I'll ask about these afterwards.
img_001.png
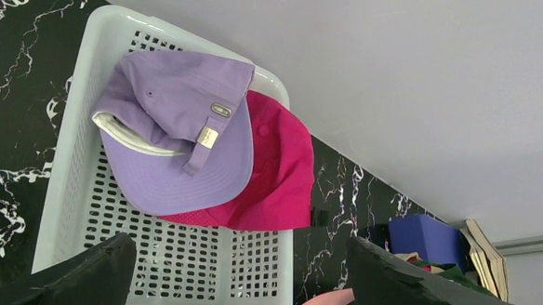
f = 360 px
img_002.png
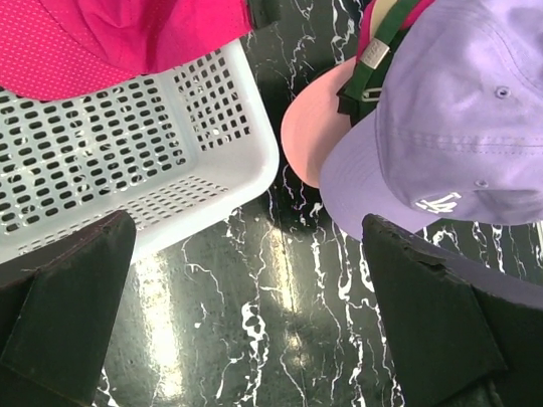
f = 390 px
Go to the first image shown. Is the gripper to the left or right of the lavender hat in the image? Right.
